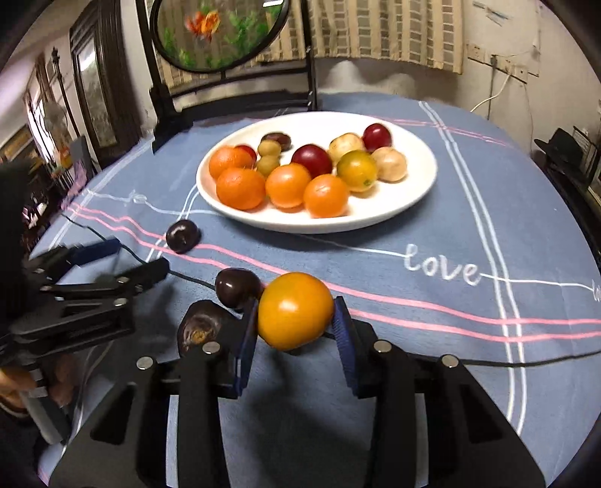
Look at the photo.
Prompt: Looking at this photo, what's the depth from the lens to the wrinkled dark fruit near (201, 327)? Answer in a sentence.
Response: From the lens, the wrinkled dark fruit near (201, 327) is about 12.0 centimetres away.

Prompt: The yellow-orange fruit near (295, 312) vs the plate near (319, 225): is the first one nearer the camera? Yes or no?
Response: yes

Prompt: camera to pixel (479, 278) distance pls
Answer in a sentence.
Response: In this image, the depth of pixel (479, 278) is roughly 13.4 centimetres.

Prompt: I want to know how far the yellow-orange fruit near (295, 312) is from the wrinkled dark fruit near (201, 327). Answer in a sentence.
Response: A straight line from the yellow-orange fruit near (295, 312) to the wrinkled dark fruit near (201, 327) would be 6.0 centimetres long.

